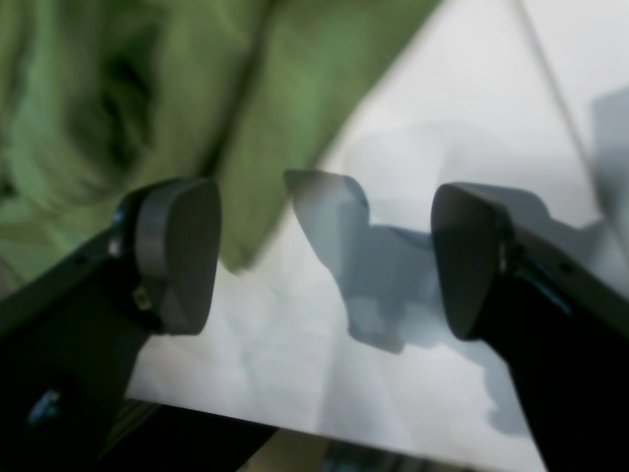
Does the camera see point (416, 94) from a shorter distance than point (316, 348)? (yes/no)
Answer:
yes
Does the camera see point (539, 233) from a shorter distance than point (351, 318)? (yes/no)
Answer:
yes
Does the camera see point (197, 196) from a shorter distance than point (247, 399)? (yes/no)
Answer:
yes
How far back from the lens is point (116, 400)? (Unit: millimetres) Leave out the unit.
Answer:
72
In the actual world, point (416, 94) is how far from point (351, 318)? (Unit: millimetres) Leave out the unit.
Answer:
94
